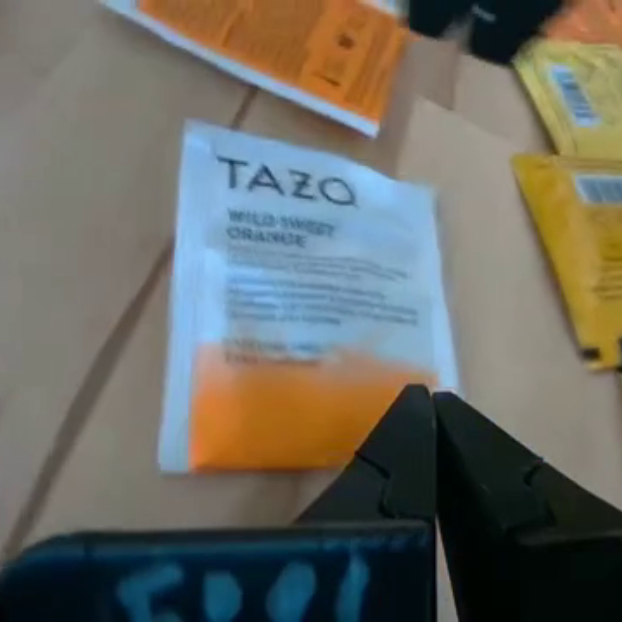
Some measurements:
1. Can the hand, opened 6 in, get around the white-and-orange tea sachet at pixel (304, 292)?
Yes
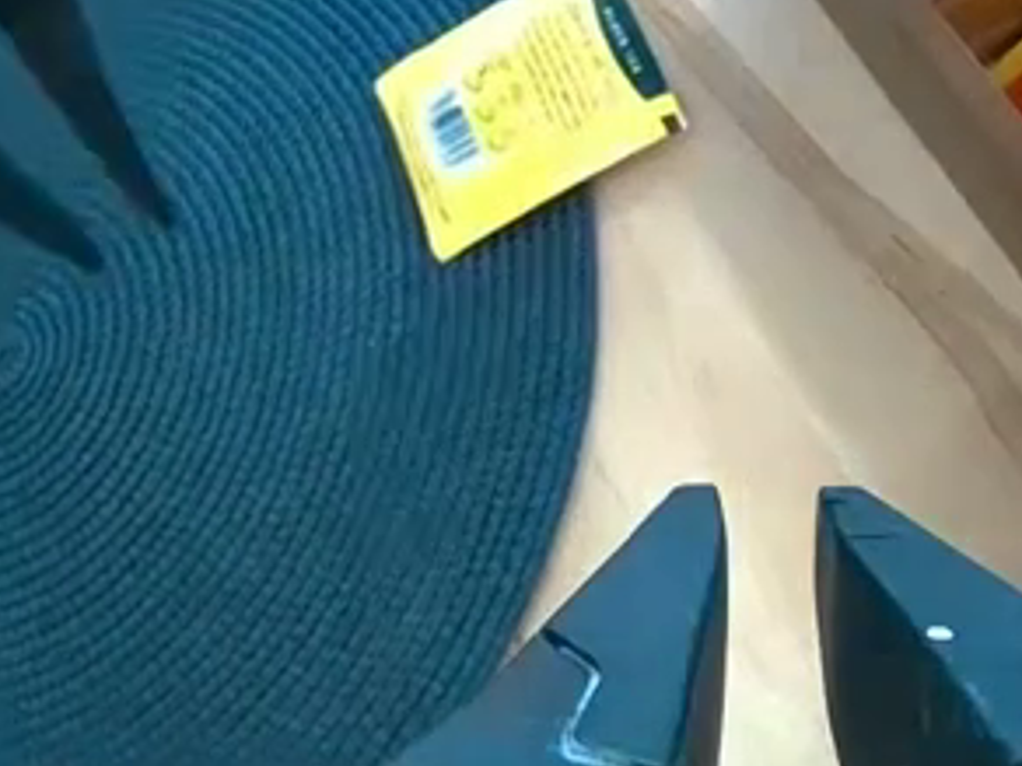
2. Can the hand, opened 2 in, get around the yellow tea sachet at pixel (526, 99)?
No
